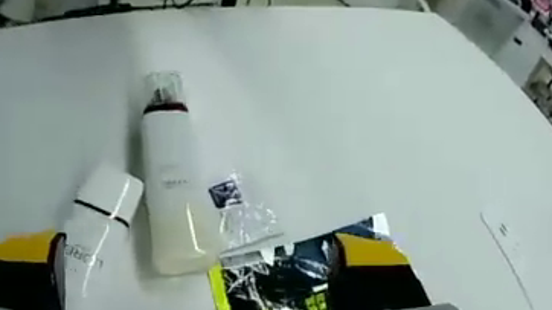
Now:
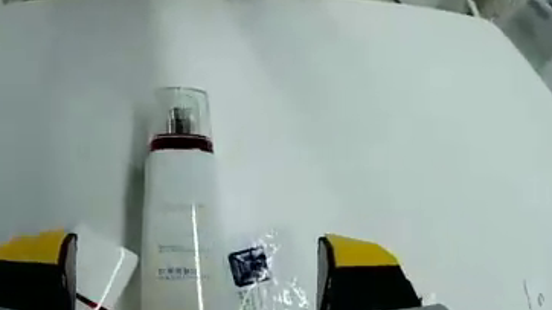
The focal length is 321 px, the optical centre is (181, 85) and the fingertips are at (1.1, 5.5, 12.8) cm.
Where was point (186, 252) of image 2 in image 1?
[178, 188]
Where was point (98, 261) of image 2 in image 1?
[108, 182]
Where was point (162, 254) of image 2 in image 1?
[160, 188]
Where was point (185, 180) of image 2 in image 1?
[172, 133]
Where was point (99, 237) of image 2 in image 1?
[107, 167]
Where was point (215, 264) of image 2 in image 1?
[200, 194]
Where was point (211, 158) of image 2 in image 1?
[189, 121]
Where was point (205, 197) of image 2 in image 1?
[188, 147]
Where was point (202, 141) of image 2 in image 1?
[181, 106]
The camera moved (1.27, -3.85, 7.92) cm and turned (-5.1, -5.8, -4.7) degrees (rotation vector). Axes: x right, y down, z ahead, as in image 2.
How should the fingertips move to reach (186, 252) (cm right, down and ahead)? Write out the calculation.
Match in image 1: (178, 188)
Lens distortion: too large to triangulate
Estimated depth ≈ 13.5 cm
Right of the camera ≈ 0.2 cm
Down from the camera ≈ 7.8 cm
Offset = (right, down, depth) − fingertips = (0.2, 7.8, 13.5) − (1.1, 5.5, 12.8) = (-0.9, 2.3, 0.7) cm
Would the fingertips close on that exact spot? no
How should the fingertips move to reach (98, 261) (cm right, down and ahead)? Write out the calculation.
Match in image 1: (108, 182)
Lens distortion: too large to triangulate
Estimated depth ≈ 13.5 cm
Right of the camera ≈ -4.0 cm
Down from the camera ≈ 8.5 cm
Offset = (right, down, depth) − fingertips = (-4.0, 8.5, 13.5) − (1.1, 5.5, 12.8) = (-5.1, 3.0, 0.7) cm
Would the fingertips close on that exact spot? no
